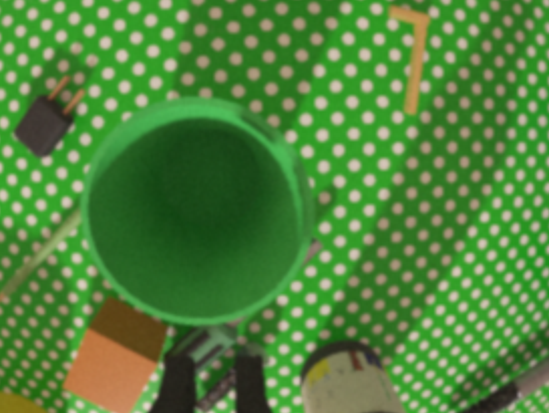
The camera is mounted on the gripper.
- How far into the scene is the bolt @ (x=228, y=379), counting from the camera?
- 26.0 centimeters
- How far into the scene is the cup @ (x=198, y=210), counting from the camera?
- 24.2 centimeters
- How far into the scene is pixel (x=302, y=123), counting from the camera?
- 23.9 centimeters
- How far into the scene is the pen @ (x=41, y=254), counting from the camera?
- 23.7 centimeters
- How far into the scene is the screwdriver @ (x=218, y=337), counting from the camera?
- 24.1 centimeters
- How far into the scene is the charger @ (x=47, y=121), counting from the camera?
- 21.1 centimeters
